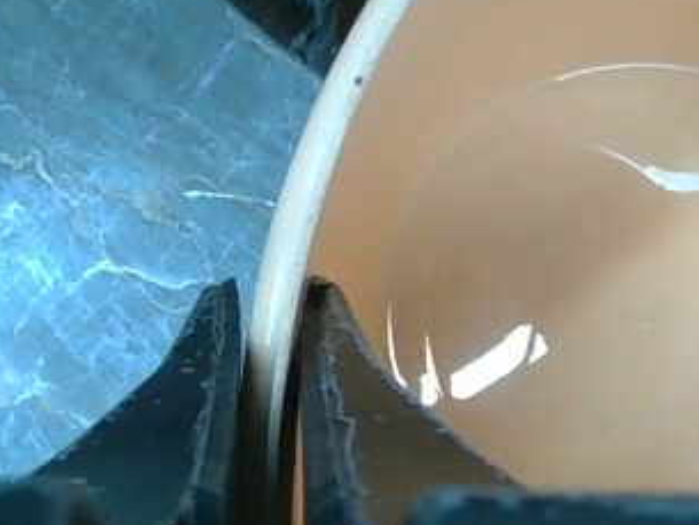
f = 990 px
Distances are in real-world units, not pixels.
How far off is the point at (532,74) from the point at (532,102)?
About 0.005 m.
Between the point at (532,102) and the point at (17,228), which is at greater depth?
The point at (17,228).
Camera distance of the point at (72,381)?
About 0.348 m.
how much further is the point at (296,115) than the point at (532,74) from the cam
About 0.179 m.
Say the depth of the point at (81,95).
About 0.355 m.
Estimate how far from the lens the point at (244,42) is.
About 0.361 m.
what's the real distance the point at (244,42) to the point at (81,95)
About 0.063 m.
